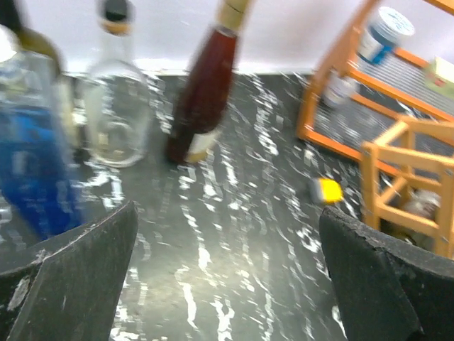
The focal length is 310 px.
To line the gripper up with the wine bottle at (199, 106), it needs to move 3.7 cm left.
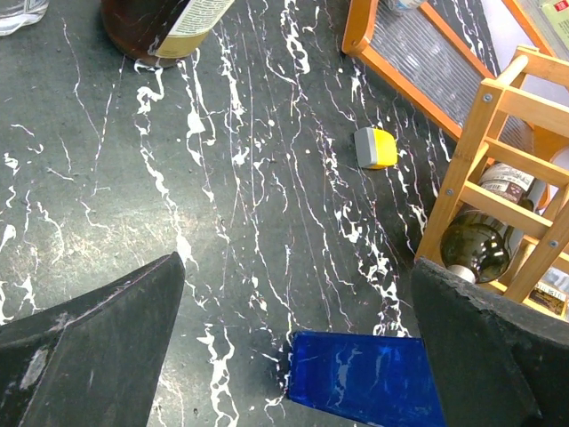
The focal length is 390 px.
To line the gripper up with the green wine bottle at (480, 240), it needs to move 18.8 cm right.
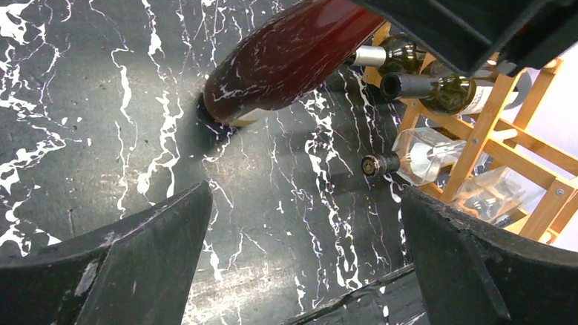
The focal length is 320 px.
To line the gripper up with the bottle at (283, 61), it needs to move 1.8 cm left.
